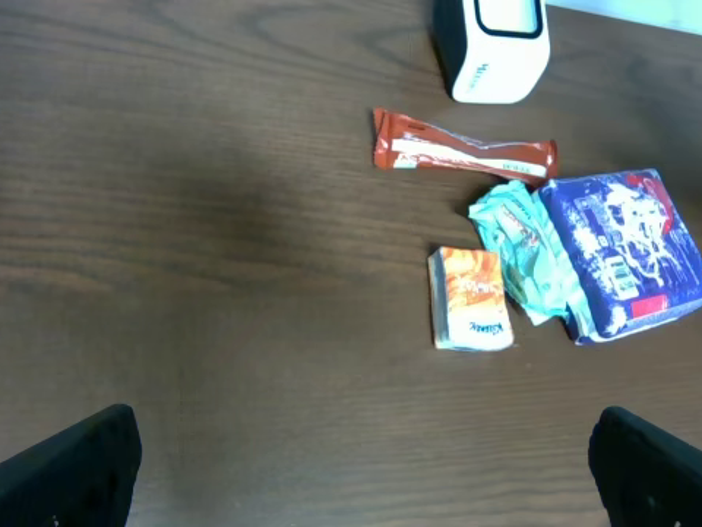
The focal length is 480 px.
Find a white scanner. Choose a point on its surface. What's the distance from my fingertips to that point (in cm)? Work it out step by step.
Where the fingertips would meet: pixel (360, 432), depth ≈ 9.5 cm
White scanner: pixel (489, 31), depth ≈ 40.3 cm
Forward = object depth - fingertip depth = 40.3 - 9.5 = 30.8 cm
Right of the fingertips ≈ 10.7 cm
Down from the fingertips ≈ -23.3 cm
Distance = √(forward² + right² + down²) = √(30.8² + 10.7² + (-23.3)²) = 40.1 cm
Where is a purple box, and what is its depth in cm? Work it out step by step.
Location: (645, 278)
Opposite edges: (612, 174), (646, 329)
Span in the image = √((646 - 612)² + (329 - 174)²) = 159 px
Physical span ≈ 12.6 cm
Depth = focal length · physical span / span in the image = 480 · 12.6 / 159 = 38.0 cm
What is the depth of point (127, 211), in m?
0.325
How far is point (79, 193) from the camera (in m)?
0.319
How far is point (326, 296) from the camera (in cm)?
34.4
